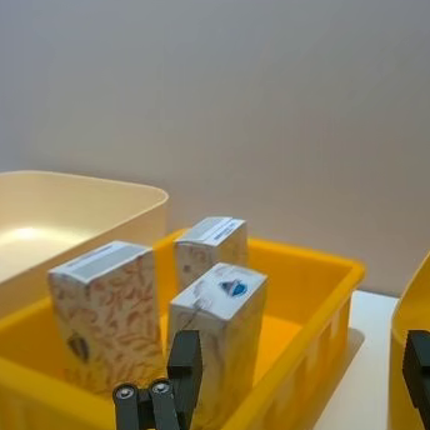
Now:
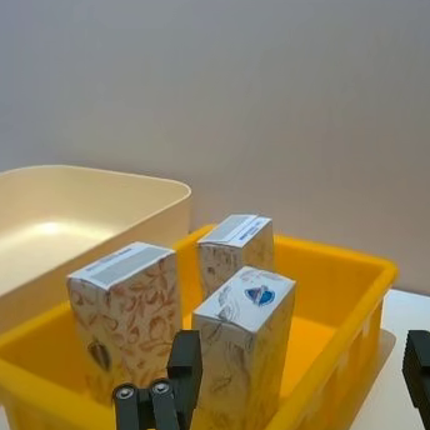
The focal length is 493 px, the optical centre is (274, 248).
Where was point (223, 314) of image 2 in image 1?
[197, 304]
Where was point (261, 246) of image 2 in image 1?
[235, 246]
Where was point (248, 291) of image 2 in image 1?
[222, 284]
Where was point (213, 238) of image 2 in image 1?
[189, 237]
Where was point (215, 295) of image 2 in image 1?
[190, 288]
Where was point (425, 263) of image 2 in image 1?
[393, 265]
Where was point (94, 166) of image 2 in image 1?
[72, 172]
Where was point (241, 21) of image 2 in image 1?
[218, 34]
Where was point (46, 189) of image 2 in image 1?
[24, 194]
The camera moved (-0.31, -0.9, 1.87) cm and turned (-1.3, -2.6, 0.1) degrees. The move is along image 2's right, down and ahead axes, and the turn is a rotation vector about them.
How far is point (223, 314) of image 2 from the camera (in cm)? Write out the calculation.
In image 1: (197, 304)
Lens distortion: small
Corrected for the turn = (197, 304) rotated by (1.3, 2.6, -0.1) degrees = (220, 293)
Shift in y = 293 - 314 = -21 px
Pixels from centre = 293 - 248 = 45 px
Depth = (focal length · move down - pixels from centre · move ahead) / shift = (493 · (-0.9) - 45 · 1.87) / (-21) = (-443.7 - 84.15) / (-21) = -527.85 / (-21) = 25.1 cm
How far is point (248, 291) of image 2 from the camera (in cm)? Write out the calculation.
In image 1: (222, 284)
Lens distortion: small
Corrected for the turn = (222, 284) rotated by (1.3, 2.6, -0.1) degrees = (245, 273)
Shift in y = 273 - 291 = -18 px
Pixels from centre = 273 - 248 = 25 px
Depth = (focal length · move down - pixels from centre · move ahead) / shift = (493 · (-0.9) - 25 · 1.87) / (-18) = (-443.7 - 46.75) / (-18) = -490.45 / (-18) = 27.2 cm
